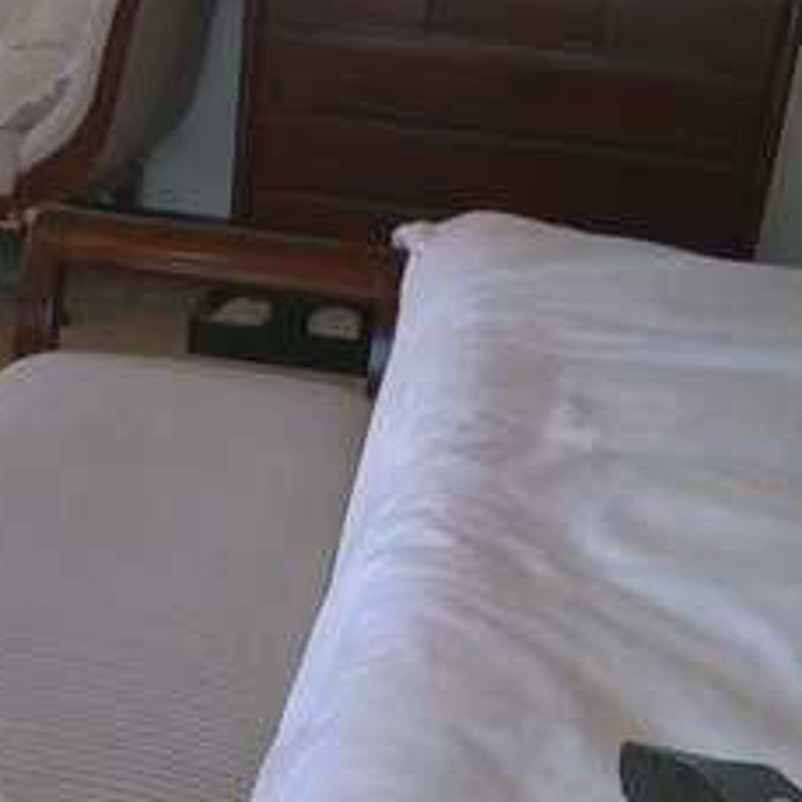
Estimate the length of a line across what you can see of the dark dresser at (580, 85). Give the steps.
True size ~ 113.9 cm
Opposite edges: (244, 64), (785, 99)
Apparent size = sqrt((785 - 244)**2 + (99 - 64)**2) = 542 px
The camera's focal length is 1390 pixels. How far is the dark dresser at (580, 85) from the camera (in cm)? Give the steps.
Depth = focal length * true size / apparent size = 1390 * 113.9 / 542 = 292.1 cm
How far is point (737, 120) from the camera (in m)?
2.873
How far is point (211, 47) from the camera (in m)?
3.392
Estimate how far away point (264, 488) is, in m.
1.334
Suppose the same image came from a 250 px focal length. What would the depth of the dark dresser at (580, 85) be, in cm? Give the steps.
Depth = focal length * true size / apparent size = 250 * 113.9 / 542 = 52.5 cm
